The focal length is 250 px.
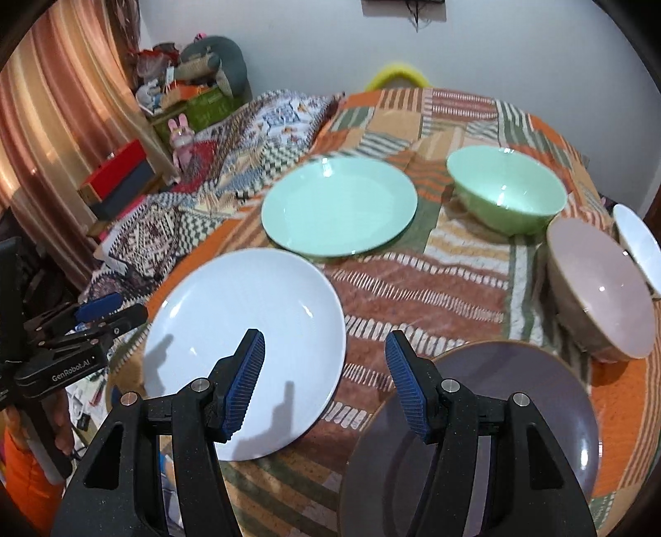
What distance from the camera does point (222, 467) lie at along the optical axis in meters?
0.132

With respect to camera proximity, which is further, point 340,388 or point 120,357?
point 120,357

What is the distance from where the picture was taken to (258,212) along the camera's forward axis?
0.318 metres

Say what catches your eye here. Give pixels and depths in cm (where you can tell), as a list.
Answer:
- green bowl [506,190]: 23.8 cm
- mint green plate [339,207]: 29.3 cm
- white bowl [638,244]
- grey-purple plate [526,370]: 12.0 cm
- pale blue plate [244,306]: 22.3 cm
- pink bowl [603,285]

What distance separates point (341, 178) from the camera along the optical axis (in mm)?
324

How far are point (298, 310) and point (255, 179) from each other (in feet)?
1.333

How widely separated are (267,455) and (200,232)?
1.511 ft

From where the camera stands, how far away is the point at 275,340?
0.199 m

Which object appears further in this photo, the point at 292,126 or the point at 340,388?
the point at 292,126

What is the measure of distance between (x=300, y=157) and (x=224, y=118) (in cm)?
106.4

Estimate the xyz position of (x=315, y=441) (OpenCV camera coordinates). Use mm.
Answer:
(-5, 109, 141)

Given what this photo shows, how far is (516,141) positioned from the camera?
0.360 m

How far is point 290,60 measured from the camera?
40.85 inches

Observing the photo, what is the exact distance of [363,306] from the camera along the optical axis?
0.199 m

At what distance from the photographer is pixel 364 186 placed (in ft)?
1.004

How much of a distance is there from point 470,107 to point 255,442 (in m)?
0.739

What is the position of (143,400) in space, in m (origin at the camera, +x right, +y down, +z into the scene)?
(-0.061, 0.042, 0.062)

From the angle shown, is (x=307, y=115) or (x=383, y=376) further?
(x=307, y=115)
